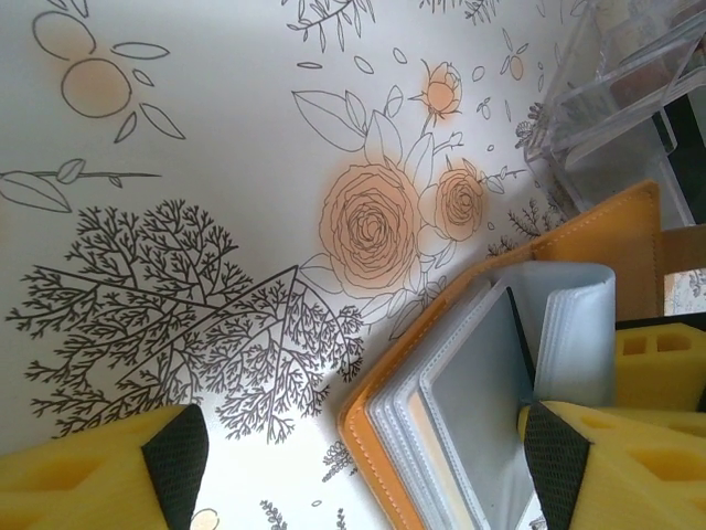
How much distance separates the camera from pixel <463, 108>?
15.4 cm.
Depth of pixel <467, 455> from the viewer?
13.9 cm.
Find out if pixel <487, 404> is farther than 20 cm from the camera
No.
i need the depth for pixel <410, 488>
13.0 cm.
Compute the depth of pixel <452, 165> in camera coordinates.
15.2 cm.
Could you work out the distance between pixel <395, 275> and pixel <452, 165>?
4.6 cm.
